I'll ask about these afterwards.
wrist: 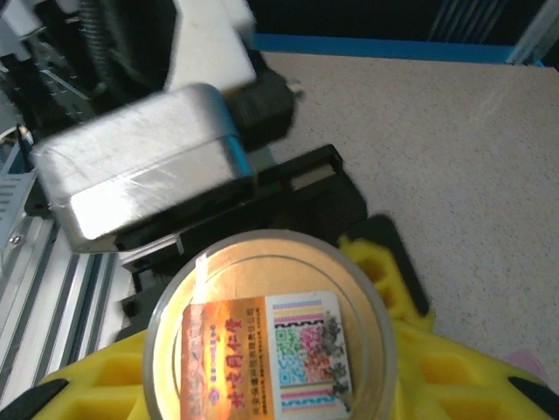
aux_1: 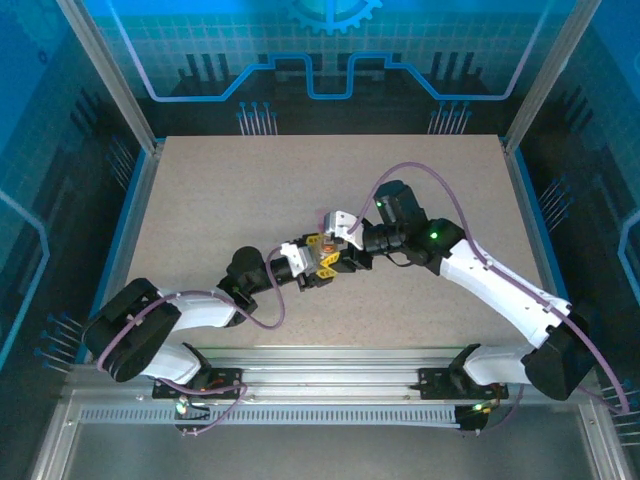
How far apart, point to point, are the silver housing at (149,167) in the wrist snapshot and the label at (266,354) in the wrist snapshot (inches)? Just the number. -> 1.7
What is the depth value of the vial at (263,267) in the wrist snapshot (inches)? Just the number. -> 2.6
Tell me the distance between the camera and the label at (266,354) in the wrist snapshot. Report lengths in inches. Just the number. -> 2.3
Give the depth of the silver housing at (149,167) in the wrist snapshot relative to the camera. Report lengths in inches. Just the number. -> 2.7
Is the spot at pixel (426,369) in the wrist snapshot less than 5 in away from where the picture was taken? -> Yes
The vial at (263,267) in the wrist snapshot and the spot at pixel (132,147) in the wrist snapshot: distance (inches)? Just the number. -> 1.4
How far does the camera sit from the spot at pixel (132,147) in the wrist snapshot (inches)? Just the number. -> 2.7
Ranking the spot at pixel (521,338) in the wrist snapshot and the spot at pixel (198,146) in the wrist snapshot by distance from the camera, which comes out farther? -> spot at pixel (521,338) in the wrist snapshot
